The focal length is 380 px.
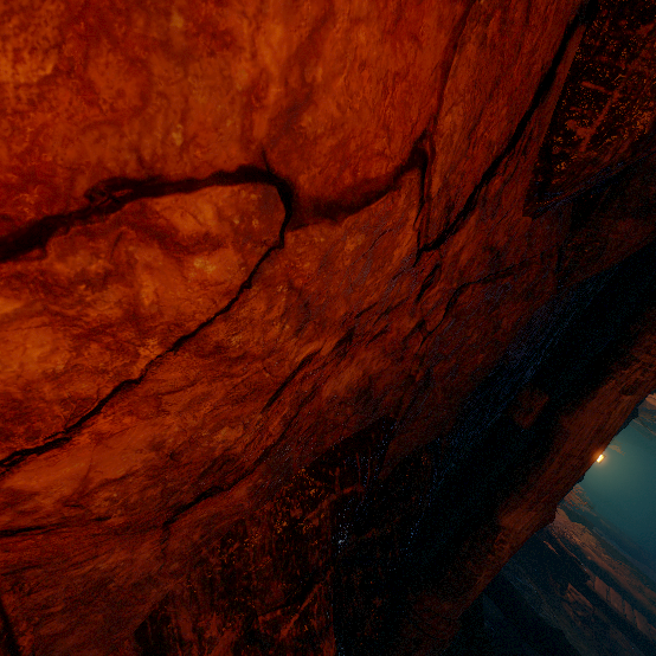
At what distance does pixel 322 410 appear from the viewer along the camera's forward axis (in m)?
1.93

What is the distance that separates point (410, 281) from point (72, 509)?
4.76 ft

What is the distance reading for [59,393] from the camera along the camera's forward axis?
85cm

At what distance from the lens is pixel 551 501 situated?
2.53 m

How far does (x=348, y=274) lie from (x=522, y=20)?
101cm

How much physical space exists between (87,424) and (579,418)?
2.66m

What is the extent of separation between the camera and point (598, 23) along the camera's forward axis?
150 centimetres

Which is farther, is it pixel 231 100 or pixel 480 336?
pixel 480 336

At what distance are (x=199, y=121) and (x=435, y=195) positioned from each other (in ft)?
2.99

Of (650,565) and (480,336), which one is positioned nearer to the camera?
(480,336)

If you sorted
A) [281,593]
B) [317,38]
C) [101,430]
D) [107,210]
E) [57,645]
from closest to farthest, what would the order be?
[107,210] → [317,38] → [101,430] → [57,645] → [281,593]

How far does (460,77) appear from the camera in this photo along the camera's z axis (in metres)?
1.13

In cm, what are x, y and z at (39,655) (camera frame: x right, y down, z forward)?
(-113, 128, 153)

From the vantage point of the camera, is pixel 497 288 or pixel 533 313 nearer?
pixel 497 288

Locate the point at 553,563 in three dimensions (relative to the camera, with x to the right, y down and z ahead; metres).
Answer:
(4.30, 4.46, 7.55)

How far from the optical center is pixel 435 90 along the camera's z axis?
3.51 feet

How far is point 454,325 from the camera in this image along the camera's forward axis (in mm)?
2288

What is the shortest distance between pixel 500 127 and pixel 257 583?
2418mm

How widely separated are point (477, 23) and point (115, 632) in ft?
8.86

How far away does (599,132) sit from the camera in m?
1.71

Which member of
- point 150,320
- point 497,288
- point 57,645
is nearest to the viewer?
point 150,320

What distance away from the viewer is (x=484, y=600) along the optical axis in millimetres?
5841

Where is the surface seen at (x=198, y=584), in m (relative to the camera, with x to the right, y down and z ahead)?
(-0.63, 1.24, 1.90)
